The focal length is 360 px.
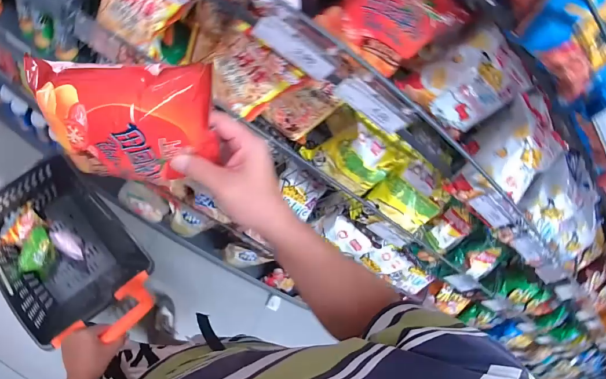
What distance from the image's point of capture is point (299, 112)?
0.672 m

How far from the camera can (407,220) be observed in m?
0.757

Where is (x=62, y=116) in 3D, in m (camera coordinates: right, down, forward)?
(-0.206, -0.059, 0.252)

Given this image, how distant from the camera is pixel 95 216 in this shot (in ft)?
4.004

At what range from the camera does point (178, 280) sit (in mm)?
1345

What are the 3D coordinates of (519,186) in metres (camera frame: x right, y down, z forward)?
(0.375, 0.010, 0.530)

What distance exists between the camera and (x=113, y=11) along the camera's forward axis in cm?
46.6

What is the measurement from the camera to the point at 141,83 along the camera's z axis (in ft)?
0.851

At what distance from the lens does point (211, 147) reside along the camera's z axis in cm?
34.2

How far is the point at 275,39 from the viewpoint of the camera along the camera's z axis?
0.385m

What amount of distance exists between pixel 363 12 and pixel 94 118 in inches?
13.83

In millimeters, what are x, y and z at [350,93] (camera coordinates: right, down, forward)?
(60, -115, 424)

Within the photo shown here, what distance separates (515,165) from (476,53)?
7.28 inches

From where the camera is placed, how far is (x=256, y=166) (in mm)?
353

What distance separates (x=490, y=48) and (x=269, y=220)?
0.413 meters

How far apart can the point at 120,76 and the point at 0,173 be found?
117.8 cm

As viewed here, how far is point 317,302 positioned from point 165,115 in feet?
0.921

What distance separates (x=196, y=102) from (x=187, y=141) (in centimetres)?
4.0
